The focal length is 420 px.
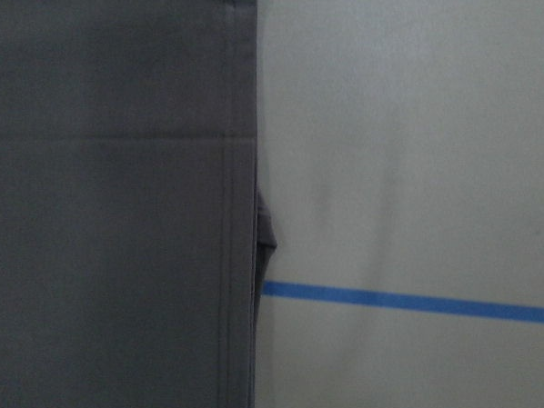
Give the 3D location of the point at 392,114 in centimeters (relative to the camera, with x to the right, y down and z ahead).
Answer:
(7.7, -5.8, 27.0)

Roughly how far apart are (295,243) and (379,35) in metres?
0.144

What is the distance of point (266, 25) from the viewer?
0.273m

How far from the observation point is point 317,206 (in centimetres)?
27.1

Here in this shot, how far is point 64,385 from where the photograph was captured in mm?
273

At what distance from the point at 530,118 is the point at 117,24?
0.896 ft

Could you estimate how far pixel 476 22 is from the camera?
269 millimetres

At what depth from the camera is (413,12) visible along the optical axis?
0.887 feet

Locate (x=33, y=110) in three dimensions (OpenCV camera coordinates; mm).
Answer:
(-158, -62, 277)

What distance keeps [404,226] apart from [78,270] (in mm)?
212

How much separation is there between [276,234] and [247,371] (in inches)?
3.46

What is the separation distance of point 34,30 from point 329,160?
214mm

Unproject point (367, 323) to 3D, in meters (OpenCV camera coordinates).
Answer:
(0.061, 0.076, 0.268)

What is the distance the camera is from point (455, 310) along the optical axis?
0.267 metres

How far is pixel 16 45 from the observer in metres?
0.278

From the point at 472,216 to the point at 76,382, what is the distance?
0.275 meters

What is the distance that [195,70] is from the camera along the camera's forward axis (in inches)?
10.70

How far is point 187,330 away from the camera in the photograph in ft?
0.881
